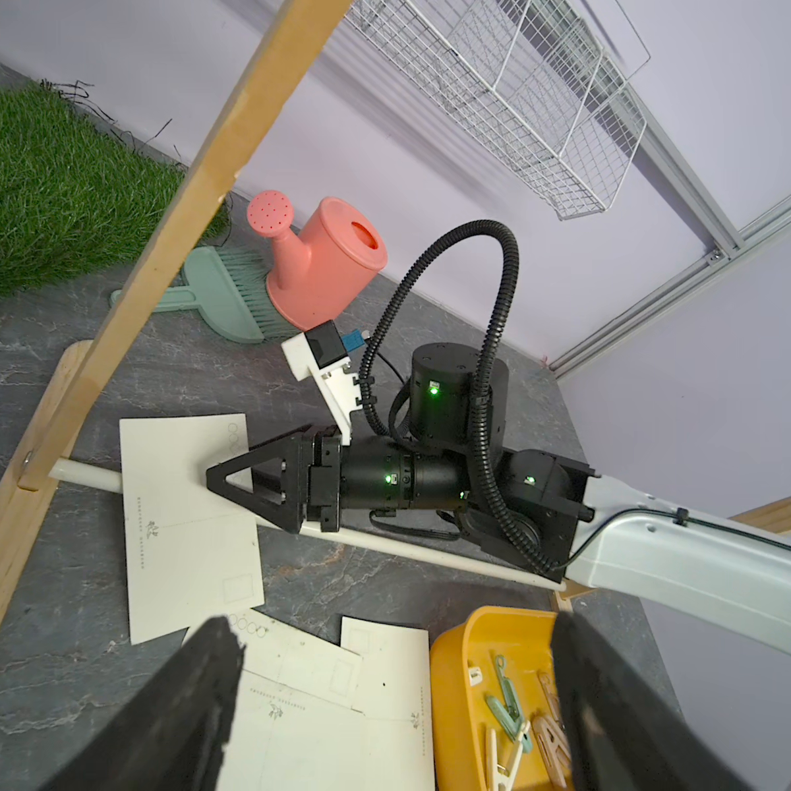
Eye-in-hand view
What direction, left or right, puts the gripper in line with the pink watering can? Left
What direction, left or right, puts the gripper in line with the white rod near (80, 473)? Left
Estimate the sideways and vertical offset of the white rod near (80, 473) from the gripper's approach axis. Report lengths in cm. Left: 20.9 cm, down: 9.7 cm
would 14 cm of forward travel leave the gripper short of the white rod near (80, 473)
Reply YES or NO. YES
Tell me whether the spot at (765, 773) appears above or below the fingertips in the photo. Below
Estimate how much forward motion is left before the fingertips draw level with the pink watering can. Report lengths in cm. 42.1 cm
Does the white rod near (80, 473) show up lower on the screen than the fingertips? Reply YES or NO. NO
